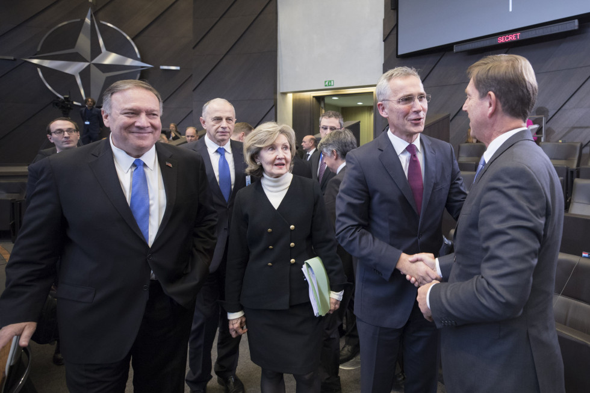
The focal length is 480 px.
Given the black trousers at (143, 354) and the man wearing eyeglasses at (318, 160), return the one farther from the camera.
The man wearing eyeglasses is further away.
Tell me the distance from the viewpoint to the eyeglasses at (412, 99).
I'd say 1.71 metres.
For this image, determine the depth of the green folder at (318, 285).
Approximately 1.84 metres.
Any idea how far the black trousers at (143, 354) is from the eyeglasses at (412, 99)?
I'd say 1.31 metres.
I need to know which of the spot at pixel (194, 244) and the spot at pixel (511, 266) is farther from the camera.
That would be the spot at pixel (194, 244).
I'd like the distance from the camera to the blonde woman in black coat at (279, 262).
1.88 metres from the camera.
Find the depth of the spot at pixel (168, 201).
Maybe 1.66 metres.
